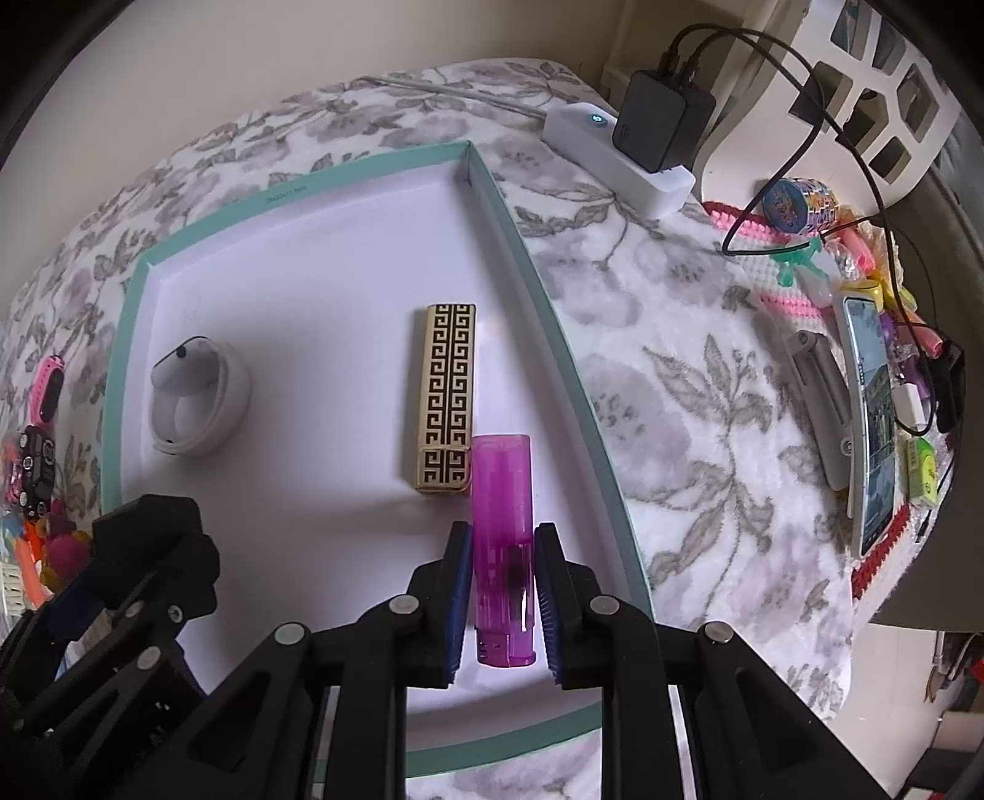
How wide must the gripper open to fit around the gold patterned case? approximately 2.1 centimeters
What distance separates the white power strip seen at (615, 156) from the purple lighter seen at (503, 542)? approximately 24.2 centimeters
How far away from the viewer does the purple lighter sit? approximately 11.2 centimeters
